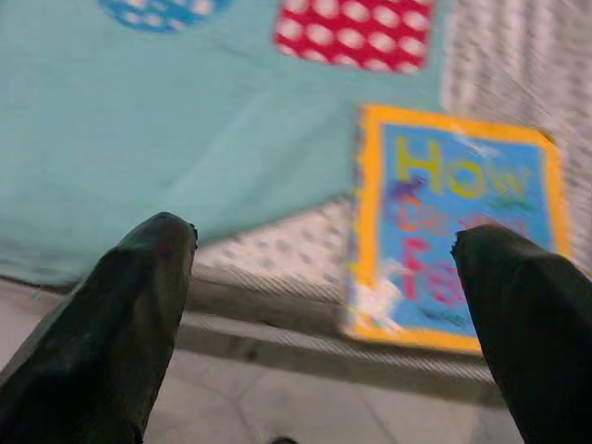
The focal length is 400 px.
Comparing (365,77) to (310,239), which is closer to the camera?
(310,239)

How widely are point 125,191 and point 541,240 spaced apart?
31.2 centimetres

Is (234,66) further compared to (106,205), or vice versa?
(234,66)

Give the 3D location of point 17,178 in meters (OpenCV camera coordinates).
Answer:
(-0.211, -0.033, 0.300)

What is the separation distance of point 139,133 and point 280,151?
11.3cm

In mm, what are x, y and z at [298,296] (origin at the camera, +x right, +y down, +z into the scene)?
(2, 53, 286)

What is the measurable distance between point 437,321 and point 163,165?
22.9 centimetres

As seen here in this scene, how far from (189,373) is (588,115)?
638 millimetres

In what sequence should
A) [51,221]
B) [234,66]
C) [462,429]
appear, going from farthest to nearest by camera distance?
1. [462,429]
2. [234,66]
3. [51,221]

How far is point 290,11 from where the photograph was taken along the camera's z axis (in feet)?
1.160

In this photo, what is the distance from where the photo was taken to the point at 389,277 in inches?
11.11

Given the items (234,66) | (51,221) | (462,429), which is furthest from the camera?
(462,429)

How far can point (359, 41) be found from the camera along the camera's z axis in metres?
0.347

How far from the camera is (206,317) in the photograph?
1.120 ft

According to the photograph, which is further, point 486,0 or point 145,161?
point 486,0

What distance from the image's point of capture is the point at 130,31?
0.343 metres

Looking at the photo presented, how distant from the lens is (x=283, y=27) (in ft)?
1.144

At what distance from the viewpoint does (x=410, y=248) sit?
290mm

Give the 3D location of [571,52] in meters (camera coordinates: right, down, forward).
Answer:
(0.243, -0.150, 0.354)

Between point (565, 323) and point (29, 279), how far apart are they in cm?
32.6

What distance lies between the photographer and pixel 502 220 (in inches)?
11.87

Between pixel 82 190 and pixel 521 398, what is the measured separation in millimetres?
308

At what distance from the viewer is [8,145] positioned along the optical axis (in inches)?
12.09
